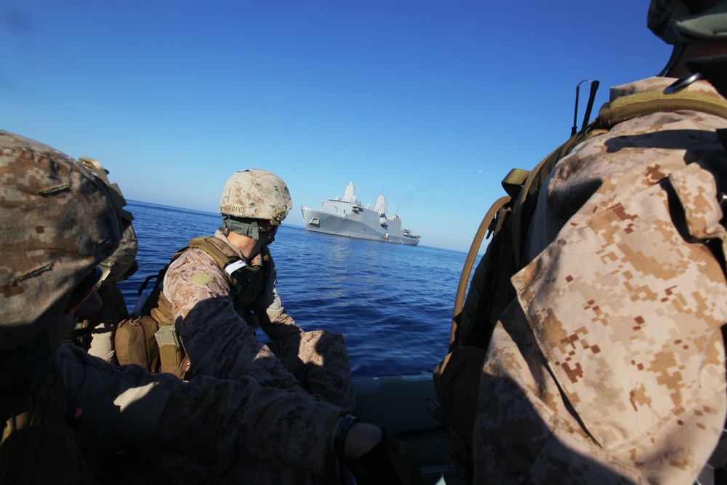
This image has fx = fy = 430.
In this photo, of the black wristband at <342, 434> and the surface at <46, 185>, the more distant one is the black wristband at <342, 434>.
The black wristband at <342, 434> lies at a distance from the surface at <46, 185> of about 51.1 centimeters.
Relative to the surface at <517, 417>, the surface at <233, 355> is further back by 44.9 centimeters.
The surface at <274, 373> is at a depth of 86.4 centimeters.
